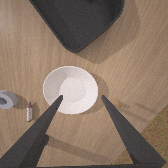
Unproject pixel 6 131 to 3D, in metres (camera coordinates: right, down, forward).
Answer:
(-0.368, 0.226, 0.296)

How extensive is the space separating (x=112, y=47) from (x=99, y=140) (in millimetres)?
467

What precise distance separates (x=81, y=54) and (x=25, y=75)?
19.4cm

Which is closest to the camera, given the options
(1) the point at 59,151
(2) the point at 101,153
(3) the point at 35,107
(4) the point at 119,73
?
(4) the point at 119,73

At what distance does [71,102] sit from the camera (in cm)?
24.8

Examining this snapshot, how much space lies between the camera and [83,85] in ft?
0.734

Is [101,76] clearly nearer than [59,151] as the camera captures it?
Yes

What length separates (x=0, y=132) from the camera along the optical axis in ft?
0.975

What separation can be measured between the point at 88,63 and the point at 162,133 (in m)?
2.472

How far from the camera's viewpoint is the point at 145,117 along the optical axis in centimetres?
30.5

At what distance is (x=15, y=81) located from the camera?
21.1 cm

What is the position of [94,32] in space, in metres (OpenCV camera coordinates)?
(0.029, -0.139, 0.170)

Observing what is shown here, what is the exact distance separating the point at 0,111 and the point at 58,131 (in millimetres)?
252

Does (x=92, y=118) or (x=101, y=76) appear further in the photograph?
(x=92, y=118)

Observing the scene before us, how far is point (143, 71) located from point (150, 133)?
211.2 centimetres

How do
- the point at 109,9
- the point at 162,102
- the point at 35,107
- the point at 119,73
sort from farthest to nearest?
1. the point at 162,102
2. the point at 35,107
3. the point at 119,73
4. the point at 109,9

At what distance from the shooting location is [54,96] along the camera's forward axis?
22.8 cm

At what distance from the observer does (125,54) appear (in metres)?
0.197

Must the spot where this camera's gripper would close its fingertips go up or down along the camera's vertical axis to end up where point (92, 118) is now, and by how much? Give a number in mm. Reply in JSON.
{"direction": "down", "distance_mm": 129}

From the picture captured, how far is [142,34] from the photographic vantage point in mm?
179

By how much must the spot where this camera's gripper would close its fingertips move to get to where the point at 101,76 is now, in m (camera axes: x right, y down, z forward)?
(0.064, -0.059, 0.065)

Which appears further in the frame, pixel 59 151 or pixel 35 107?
pixel 59 151

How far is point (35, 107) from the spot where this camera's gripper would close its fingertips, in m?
0.227

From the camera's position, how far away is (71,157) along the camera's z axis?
1.350 ft

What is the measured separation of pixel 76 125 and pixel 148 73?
366mm

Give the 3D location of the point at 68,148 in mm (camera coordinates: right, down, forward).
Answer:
(-94, 386, 373)

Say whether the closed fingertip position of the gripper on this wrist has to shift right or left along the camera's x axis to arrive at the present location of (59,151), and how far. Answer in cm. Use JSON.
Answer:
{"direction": "left", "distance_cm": 14.4}
